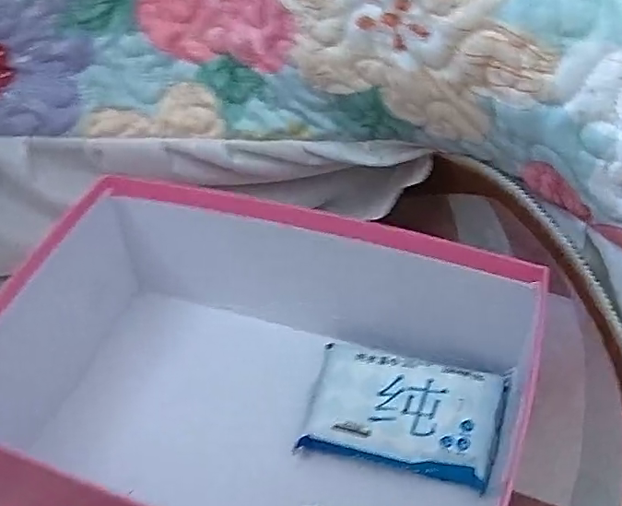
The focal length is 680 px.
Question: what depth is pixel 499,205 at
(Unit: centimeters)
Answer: about 41.9 centimeters

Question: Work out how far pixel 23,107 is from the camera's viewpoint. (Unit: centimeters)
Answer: about 45.9 centimeters

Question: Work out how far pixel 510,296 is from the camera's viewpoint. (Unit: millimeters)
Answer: about 387 millimeters

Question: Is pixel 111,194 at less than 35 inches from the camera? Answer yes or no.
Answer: yes

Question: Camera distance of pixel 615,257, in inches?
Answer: about 13.9 inches

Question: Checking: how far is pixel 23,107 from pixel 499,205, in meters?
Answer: about 0.332 meters

